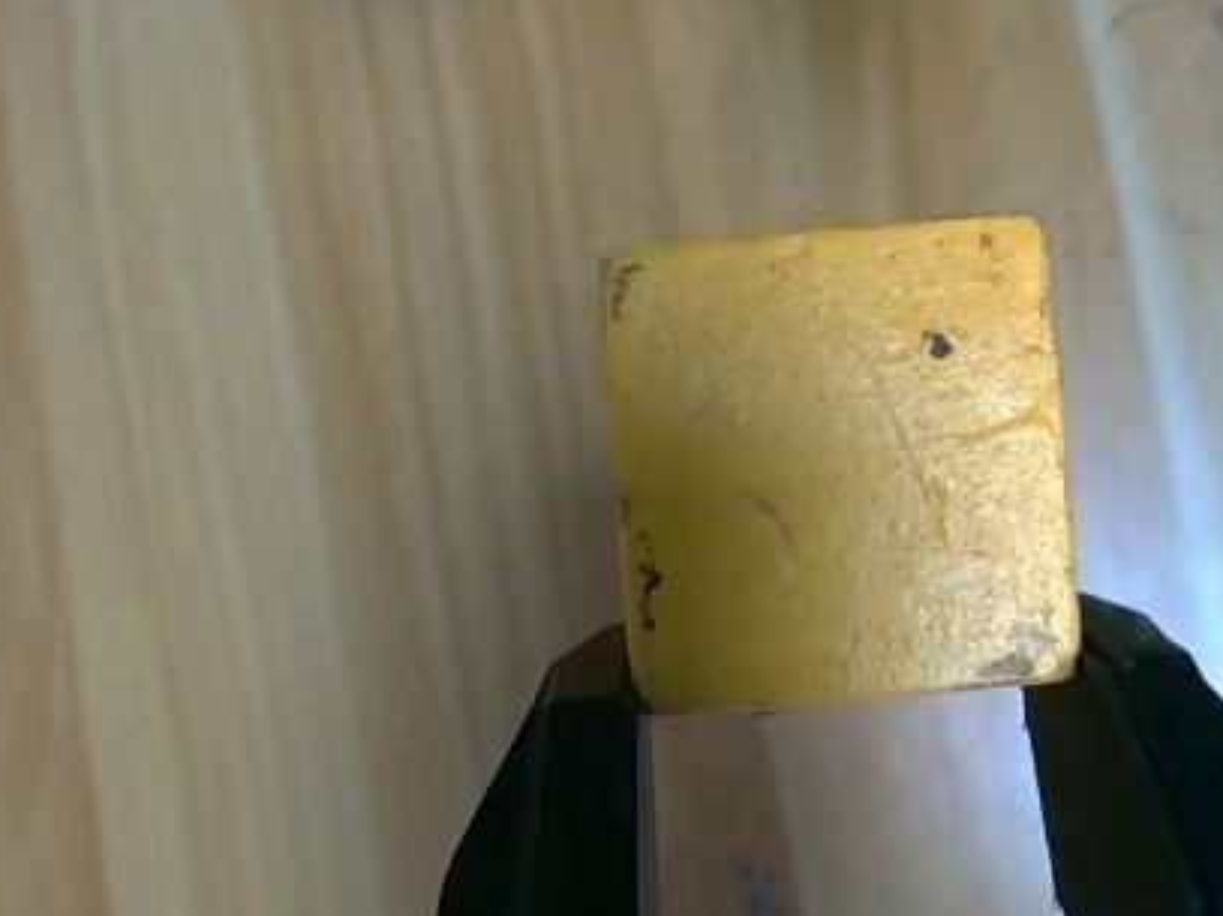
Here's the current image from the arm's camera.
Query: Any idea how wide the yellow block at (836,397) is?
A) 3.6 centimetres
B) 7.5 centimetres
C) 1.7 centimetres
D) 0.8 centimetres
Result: A
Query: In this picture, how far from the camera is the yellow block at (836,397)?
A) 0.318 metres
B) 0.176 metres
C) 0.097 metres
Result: C
